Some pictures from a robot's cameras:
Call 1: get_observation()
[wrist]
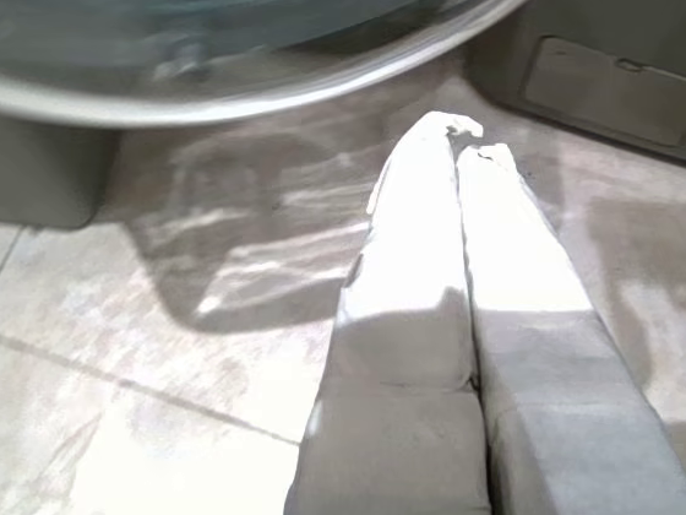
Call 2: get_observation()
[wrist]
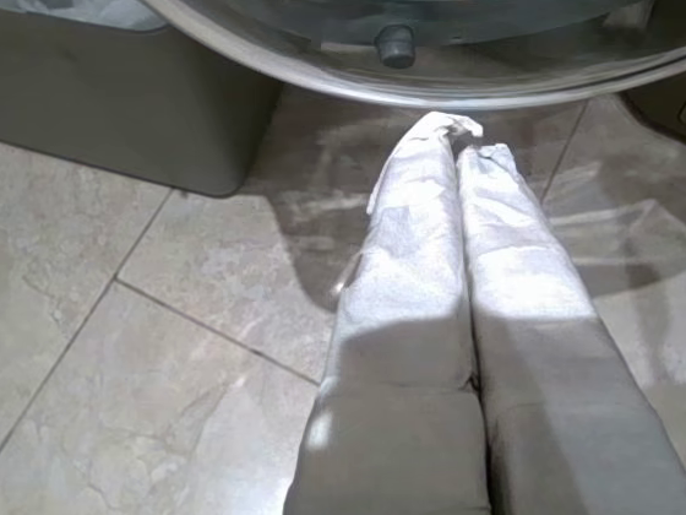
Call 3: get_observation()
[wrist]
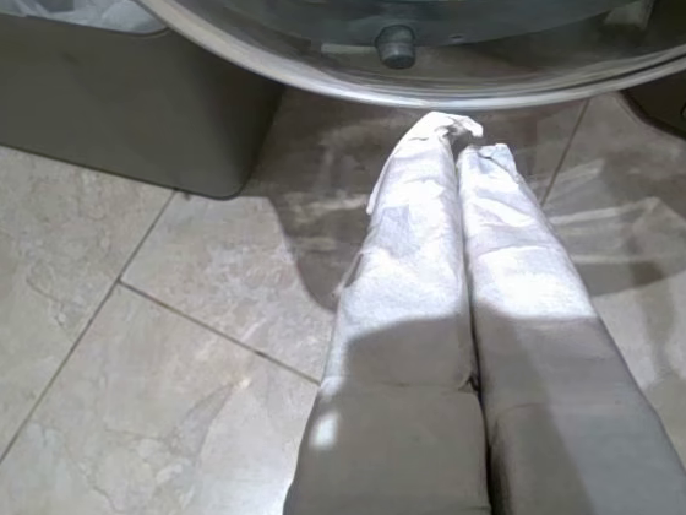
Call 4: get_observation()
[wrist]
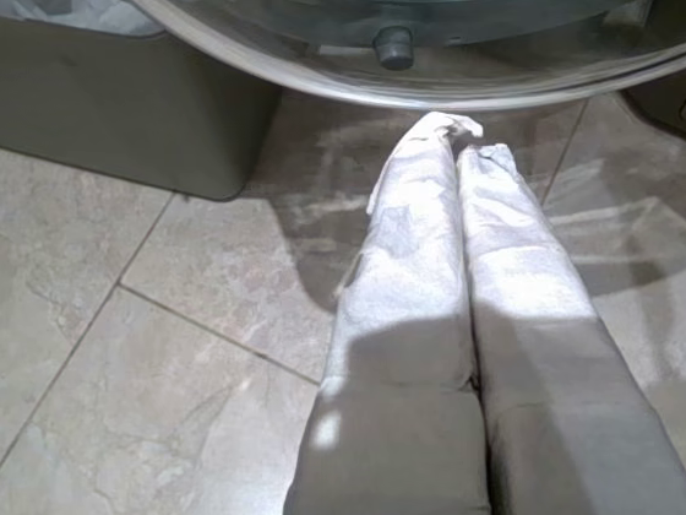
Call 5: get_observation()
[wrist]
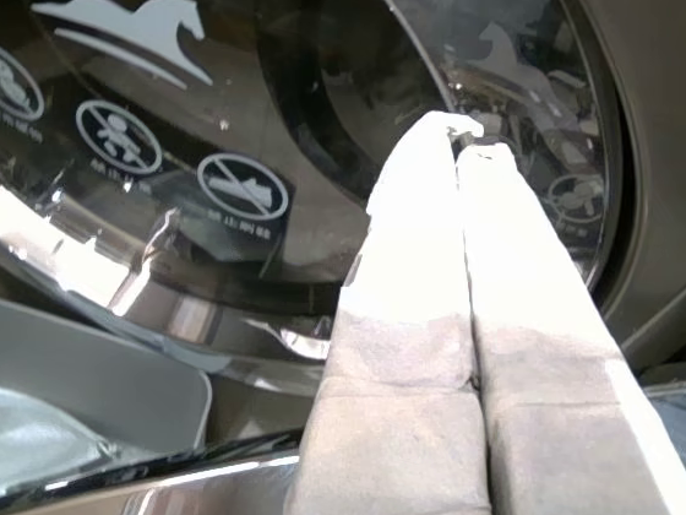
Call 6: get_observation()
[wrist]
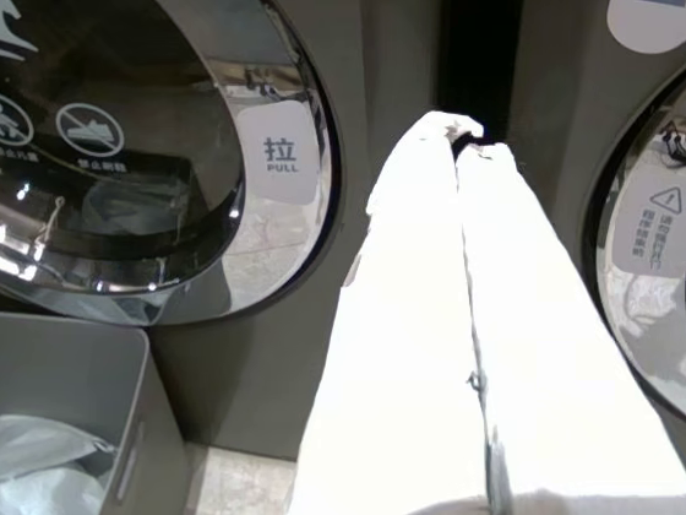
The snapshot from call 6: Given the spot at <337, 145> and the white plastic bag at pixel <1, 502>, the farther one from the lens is the white plastic bag at pixel <1, 502>.
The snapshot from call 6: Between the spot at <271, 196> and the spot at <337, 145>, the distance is 3 inches.
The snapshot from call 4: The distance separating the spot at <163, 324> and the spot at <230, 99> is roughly 9 inches.
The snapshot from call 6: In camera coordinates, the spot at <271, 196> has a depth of 23 inches.
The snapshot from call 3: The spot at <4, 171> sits 33 inches from the camera.
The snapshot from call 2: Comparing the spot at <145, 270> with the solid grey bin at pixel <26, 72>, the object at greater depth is the spot at <145, 270>.
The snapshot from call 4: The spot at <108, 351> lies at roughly 30 inches from the camera.
